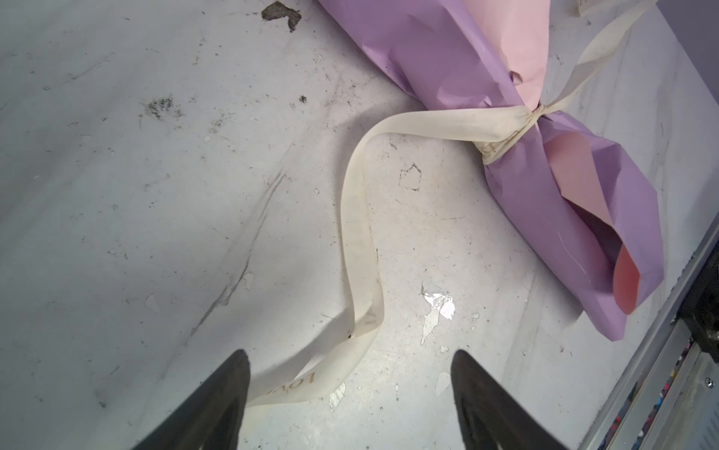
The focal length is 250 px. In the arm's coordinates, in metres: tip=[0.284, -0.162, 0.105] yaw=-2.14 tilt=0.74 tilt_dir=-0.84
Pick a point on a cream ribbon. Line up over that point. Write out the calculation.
Cream ribbon: at (356, 218)
Where the gripper would land: (321, 330)
Offset right in the picture ≈ 0.026 m
Offset up in the picture ≈ 0.077 m
Picture right, in the arm's axes = (cos(yaw), sin(yaw)) = (cos(-2.14), sin(-2.14)) = (-0.539, -0.842)
Picture up, in the arm's axes = (-sin(yaw), cos(yaw)) = (0.842, -0.539)
Move = offset right × picture right + offset up × picture up = 0.026 × (-0.539, -0.842) + 0.077 × (0.842, -0.539) = (0.051, -0.063) m
New position = tip + move = (0.284, -0.162) + (0.051, -0.063) = (0.335, -0.225) m
Length of the move = √(0.051² + (-0.063)²) = 0.081 m
Already lined up (within 0.02 m)? 0.081 ≥ 0.02, so no
